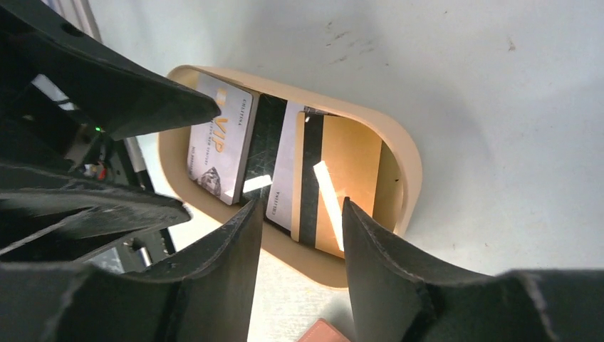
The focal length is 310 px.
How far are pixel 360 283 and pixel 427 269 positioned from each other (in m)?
0.032

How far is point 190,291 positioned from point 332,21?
0.579 feet

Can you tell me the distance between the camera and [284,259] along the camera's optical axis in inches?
7.59

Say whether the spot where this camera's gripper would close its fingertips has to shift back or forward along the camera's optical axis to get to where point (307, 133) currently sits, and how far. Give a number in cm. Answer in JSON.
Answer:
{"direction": "forward", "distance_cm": 3.4}

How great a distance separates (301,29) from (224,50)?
72mm

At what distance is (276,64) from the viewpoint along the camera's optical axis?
0.700ft

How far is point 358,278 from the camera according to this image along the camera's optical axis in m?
0.101

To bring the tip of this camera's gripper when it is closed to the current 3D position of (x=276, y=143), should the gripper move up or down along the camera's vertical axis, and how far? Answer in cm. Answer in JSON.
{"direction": "up", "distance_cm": 3.5}

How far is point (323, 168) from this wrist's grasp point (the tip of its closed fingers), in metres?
0.040

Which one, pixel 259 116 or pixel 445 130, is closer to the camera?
pixel 445 130

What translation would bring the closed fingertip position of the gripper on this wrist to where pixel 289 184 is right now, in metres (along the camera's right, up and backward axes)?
(-0.008, 0.009, -0.049)

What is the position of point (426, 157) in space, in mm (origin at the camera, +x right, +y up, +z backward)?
(69, 8, -173)

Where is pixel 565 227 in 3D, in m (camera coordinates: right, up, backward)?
(0.125, -0.027, -0.145)

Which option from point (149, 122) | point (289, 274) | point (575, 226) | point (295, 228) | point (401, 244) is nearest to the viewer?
point (401, 244)

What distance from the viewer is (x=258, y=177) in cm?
21.3

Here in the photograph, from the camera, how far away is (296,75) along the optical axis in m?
0.207

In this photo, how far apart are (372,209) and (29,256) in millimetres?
168

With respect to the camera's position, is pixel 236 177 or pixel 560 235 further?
pixel 236 177

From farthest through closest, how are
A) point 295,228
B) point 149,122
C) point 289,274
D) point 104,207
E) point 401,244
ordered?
point 289,274 > point 295,228 > point 149,122 > point 104,207 > point 401,244

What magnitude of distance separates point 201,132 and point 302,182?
9.2 cm

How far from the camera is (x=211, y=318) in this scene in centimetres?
6.5

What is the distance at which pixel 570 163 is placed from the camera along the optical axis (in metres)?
0.139

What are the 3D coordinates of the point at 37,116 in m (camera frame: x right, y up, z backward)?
(-0.146, 0.030, -0.166)

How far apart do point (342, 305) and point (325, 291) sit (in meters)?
0.016

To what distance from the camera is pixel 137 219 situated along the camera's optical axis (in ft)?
0.434

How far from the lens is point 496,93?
0.487 ft

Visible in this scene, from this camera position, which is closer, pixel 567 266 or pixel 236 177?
pixel 567 266
